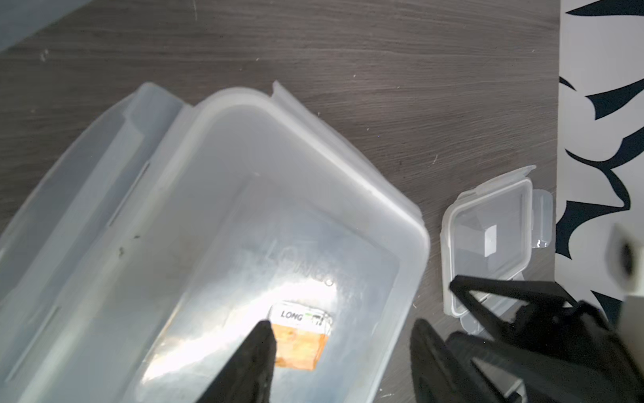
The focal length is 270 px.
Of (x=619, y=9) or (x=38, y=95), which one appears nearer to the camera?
(x=38, y=95)

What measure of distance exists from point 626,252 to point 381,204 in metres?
0.139

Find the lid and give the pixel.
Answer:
[238,211]

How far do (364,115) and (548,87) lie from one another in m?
0.401

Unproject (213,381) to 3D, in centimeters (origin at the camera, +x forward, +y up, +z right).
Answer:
(7.1, -4.2, -2.7)

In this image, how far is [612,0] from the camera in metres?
0.386

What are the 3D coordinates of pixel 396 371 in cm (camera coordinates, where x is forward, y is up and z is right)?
(30.8, -17.9, 8.6)

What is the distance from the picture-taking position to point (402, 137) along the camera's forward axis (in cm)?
27.0

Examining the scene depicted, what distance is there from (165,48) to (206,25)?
0.030 m

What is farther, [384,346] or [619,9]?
[619,9]

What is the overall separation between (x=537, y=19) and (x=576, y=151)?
0.248m

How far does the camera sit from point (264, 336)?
0.291 feet

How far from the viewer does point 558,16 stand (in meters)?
0.413

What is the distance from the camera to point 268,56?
0.648 ft

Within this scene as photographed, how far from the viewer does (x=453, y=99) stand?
0.987 feet

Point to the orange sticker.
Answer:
[298,347]

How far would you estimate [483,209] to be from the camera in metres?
0.350

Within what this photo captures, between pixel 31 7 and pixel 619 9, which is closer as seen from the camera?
pixel 31 7

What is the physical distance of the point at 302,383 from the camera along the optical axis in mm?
166
